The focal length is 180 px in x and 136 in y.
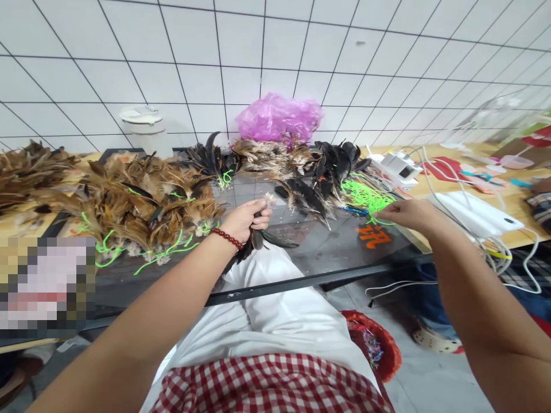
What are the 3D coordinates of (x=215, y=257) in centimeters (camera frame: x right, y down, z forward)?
(-9.0, 10.1, 26.6)

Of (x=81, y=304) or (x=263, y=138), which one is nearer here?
(x=81, y=304)

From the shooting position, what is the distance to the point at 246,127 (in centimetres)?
49.6

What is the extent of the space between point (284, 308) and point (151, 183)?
443 millimetres

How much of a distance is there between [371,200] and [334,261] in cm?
84.8

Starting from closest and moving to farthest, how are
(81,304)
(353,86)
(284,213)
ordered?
1. (81,304)
2. (353,86)
3. (284,213)

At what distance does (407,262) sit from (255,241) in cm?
29.2

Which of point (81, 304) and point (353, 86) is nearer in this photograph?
point (81, 304)

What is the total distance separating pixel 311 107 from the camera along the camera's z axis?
0.546 metres

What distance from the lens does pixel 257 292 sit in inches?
11.07

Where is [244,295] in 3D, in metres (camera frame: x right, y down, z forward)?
(-0.048, 0.182, 0.273)

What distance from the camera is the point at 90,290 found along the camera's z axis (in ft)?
0.999

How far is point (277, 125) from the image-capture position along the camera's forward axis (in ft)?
1.869

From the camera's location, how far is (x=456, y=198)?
472 mm

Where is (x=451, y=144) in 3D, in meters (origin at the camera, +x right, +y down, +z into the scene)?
(0.816, -0.382, 0.899)

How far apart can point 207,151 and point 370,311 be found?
128.5cm

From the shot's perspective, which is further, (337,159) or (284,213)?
(284,213)

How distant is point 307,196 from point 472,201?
401 mm

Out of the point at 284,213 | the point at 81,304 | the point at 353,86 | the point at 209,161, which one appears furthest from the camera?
the point at 284,213

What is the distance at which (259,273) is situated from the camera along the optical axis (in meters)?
0.427

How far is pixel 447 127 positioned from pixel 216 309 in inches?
47.11

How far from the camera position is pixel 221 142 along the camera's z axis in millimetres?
607

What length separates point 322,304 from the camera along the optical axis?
40.6 centimetres
